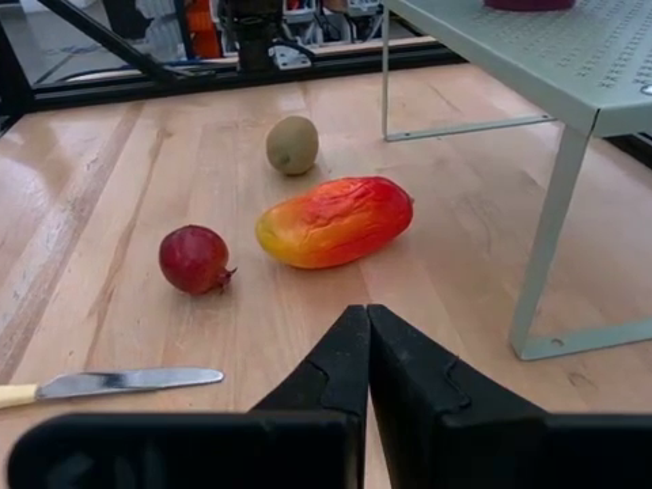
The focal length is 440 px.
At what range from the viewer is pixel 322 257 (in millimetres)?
318

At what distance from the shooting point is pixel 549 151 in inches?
18.44

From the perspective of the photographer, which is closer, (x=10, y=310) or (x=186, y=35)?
(x=10, y=310)

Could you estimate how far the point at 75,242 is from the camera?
15.28 inches

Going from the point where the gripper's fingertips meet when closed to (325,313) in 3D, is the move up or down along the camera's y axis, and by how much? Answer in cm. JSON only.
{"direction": "down", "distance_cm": 2.9}

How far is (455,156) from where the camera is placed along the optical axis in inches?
18.50

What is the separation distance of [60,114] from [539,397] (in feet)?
2.388

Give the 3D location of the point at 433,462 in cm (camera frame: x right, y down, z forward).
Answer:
(1.5, 3.0, 5.9)

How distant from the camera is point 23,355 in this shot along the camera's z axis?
0.949 ft

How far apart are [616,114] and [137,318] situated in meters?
0.303

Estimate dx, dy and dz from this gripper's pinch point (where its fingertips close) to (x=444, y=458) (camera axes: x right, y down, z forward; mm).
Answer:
(6, 8, -54)

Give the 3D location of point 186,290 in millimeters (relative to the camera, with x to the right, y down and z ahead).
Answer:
(-99, 32, 310)

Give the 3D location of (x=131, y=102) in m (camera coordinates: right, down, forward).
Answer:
(-0.307, -0.223, 0.680)

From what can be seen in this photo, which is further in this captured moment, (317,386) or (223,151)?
(223,151)

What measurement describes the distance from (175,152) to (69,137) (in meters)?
0.180

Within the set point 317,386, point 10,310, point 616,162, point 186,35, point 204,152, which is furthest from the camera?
point 186,35

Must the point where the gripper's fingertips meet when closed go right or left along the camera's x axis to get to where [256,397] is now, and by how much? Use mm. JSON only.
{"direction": "left", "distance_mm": 50}

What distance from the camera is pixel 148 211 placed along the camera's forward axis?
42.2 centimetres

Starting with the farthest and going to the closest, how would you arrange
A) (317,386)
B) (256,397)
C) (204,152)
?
(204,152)
(256,397)
(317,386)

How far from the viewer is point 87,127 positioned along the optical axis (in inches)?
24.00

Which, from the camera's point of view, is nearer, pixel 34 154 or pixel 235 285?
pixel 235 285

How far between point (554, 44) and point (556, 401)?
0.651 feet

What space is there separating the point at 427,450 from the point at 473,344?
231 mm

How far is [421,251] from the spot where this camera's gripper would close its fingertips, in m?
0.251

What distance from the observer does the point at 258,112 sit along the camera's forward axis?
0.609 metres

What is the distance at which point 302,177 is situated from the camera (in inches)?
17.93

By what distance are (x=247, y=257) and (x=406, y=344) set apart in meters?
0.288
